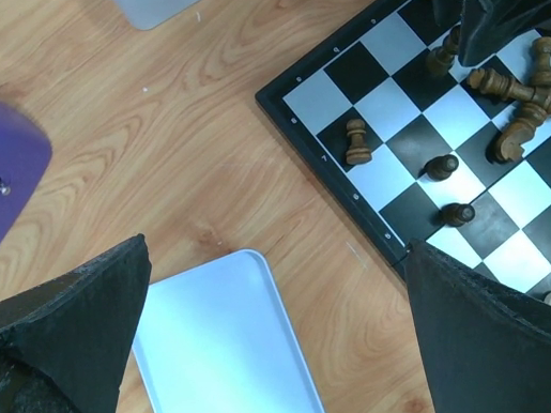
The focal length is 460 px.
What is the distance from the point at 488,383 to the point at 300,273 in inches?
8.61

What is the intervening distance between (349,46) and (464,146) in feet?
0.33

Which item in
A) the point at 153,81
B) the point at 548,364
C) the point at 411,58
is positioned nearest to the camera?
the point at 548,364

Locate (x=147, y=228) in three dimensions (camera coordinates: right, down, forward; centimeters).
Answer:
(-8.7, 1.5, 31.6)

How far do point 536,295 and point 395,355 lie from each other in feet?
0.31

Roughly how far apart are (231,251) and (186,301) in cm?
4.4

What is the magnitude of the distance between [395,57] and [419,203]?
0.10 m

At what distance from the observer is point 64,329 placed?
0.296 feet

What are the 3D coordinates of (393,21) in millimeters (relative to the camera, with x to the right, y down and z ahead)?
(78, -123, 302)

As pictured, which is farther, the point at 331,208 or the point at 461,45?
the point at 331,208

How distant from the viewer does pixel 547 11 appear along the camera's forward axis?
217mm

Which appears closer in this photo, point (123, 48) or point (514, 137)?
point (514, 137)

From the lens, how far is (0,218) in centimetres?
30.5

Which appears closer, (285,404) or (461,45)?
(461,45)

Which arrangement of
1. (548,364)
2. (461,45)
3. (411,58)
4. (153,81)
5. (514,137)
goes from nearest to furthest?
(548,364)
(461,45)
(514,137)
(411,58)
(153,81)

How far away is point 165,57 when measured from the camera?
12.76 inches

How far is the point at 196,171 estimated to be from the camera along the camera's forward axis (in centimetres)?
31.7

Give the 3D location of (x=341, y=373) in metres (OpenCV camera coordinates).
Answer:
(0.043, 0.109, 0.303)

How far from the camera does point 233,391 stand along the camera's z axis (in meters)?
0.30

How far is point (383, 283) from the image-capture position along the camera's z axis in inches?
12.06

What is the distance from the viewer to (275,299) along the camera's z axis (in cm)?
30.1

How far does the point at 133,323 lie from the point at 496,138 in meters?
0.26

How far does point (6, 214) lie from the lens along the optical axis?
1.011ft
